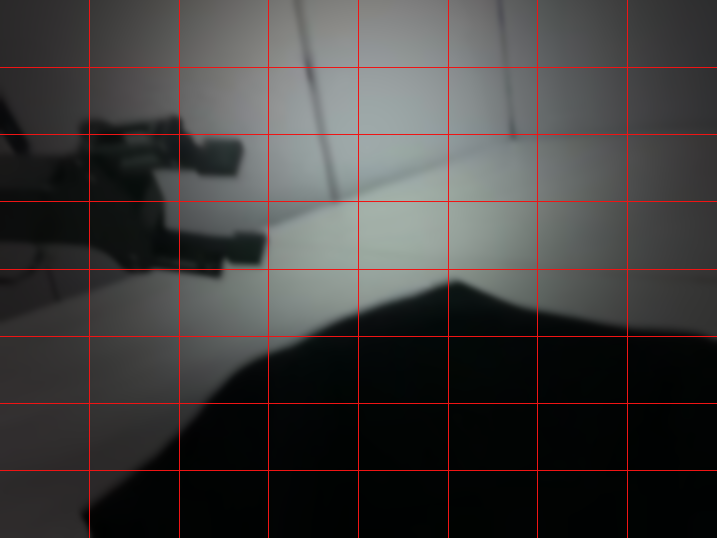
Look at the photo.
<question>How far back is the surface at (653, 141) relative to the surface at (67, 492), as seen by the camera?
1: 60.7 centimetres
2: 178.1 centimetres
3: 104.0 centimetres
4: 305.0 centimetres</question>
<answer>1</answer>
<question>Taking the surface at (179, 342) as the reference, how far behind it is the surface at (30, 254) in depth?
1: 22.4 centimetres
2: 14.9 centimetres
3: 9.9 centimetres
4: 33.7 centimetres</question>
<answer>4</answer>
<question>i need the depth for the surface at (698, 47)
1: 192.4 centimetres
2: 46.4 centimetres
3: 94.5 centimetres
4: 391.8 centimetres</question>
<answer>3</answer>
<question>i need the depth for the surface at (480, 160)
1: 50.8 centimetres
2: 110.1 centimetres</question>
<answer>2</answer>
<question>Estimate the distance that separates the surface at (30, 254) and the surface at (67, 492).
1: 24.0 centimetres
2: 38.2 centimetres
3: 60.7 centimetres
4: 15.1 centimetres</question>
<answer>3</answer>
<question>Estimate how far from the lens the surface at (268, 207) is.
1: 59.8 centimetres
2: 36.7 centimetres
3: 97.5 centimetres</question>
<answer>3</answer>
